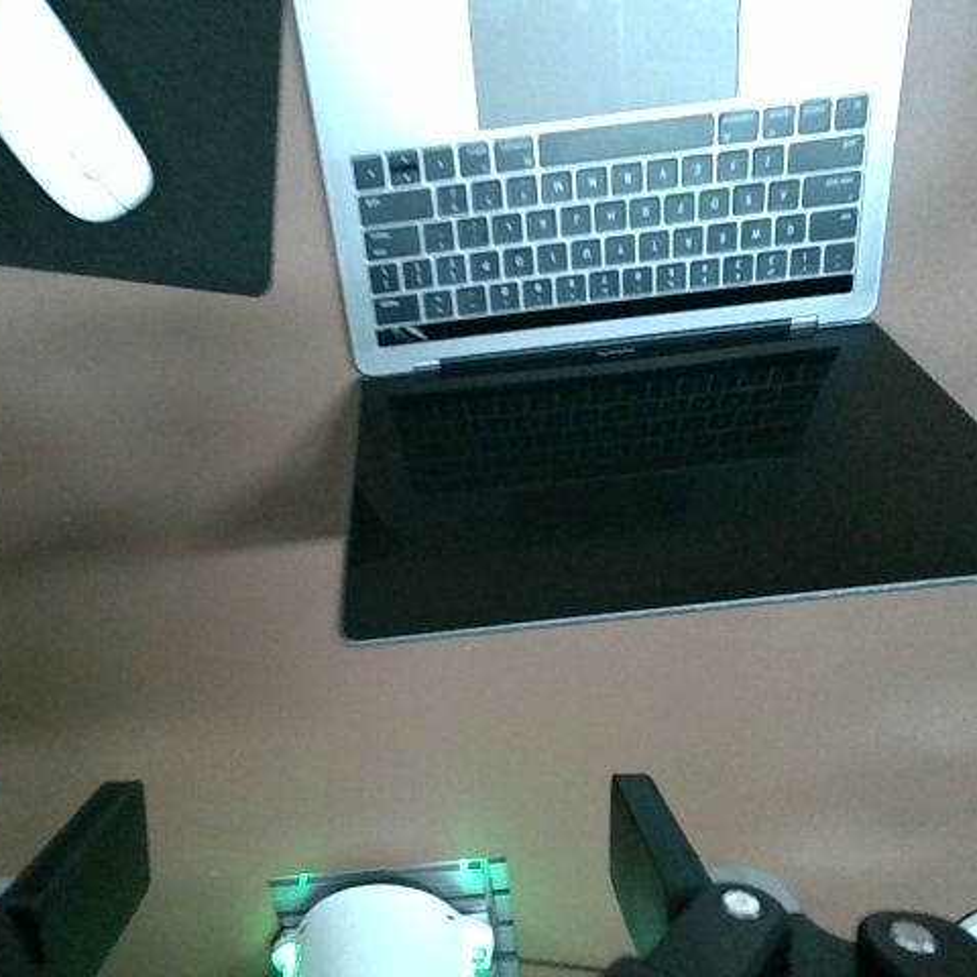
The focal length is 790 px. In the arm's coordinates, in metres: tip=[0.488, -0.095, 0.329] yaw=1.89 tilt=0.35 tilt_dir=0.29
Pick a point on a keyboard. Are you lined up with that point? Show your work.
Keyboard: at (707, 208)
Spot straight below the gripper: (417, 361)
Error right in the image ≈ 0.162 m
Error up in the image ≈ 0.083 m
Image right, in the arm's axes = (cos(yaw), sin(yaw)) = (cos(1.89), sin(1.89)) = (-0.314, 0.949)
Image up, in the arm's axes = (-sin(yaw), cos(yaw)) = (-0.949, -0.314)
Move = error right · image right + error up · image up = 0.162 · (-0.314, 0.949) + 0.083 · (-0.949, -0.314) = (-0.130, 0.128) m
Goal = tip + move = (0.488, -0.095) + (-0.130, 0.128) = (0.358, 0.033) m
Length of the move = √((-0.130)² + 0.128²) = 0.182 m
Lined up (within 0.02 m)? 0.182 ≥ 0.02, so no
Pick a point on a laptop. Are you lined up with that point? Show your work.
Laptop: at (609, 208)
Spot straight below the gripper: (417, 361)
Error right in the image ≈ 0.108 m
Error up in the image ≈ 0.083 m
Image right, in the arm's axes = (cos(yaw), sin(yaw)) = (cos(1.89), sin(1.89)) = (-0.314, 0.949)
Image up, in the arm's axes = (-sin(yaw), cos(yaw)) = (-0.949, -0.314)
Move = error right · image right + error up · image up = 0.108 · (-0.314, 0.949) + 0.083 · (-0.949, -0.314) = (-0.113, 0.076) m
Goal = tip + move = (0.488, -0.095) + (-0.113, 0.076) = (0.375, -0.019) m
Length of the move = √((-0.113)² + 0.076²) = 0.136 m
Lined up (within 0.02 m)? 0.136 ≥ 0.02, so no
